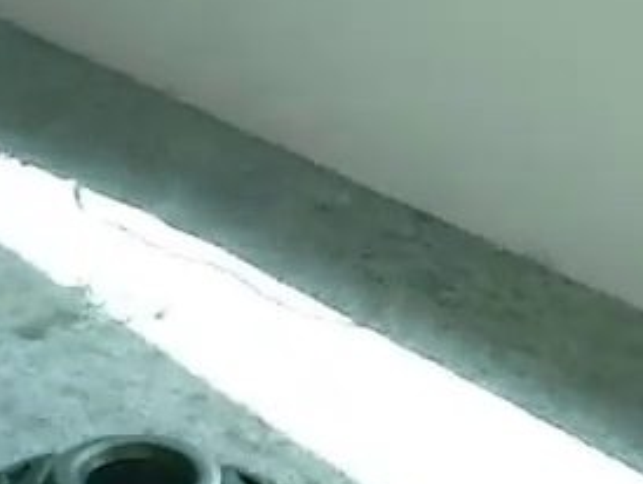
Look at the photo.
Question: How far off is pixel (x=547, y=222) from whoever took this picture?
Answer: ~50.7 cm

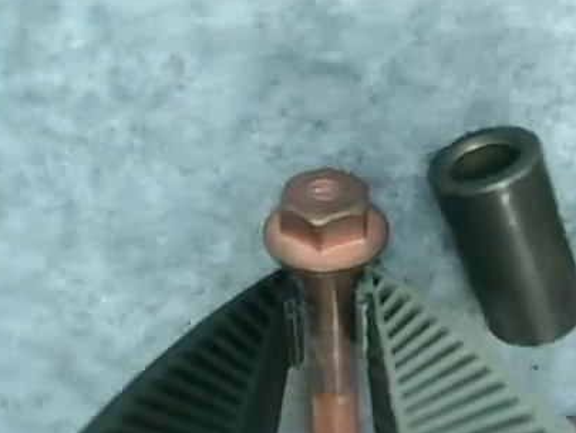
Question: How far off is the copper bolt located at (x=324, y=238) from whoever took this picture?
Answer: ~9.9 cm

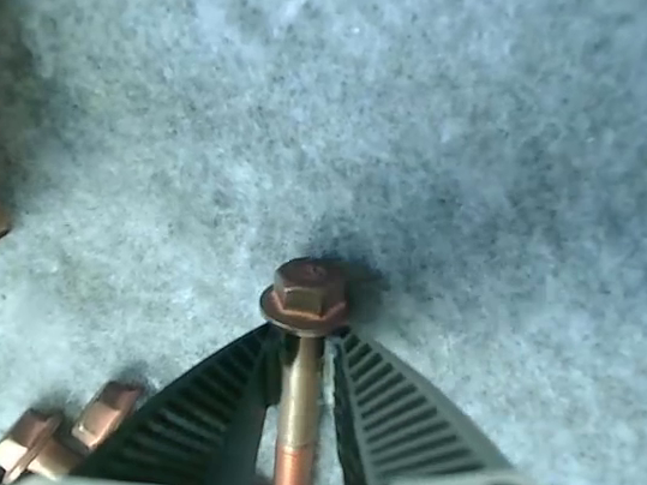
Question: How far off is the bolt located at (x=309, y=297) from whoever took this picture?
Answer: ~10.9 cm

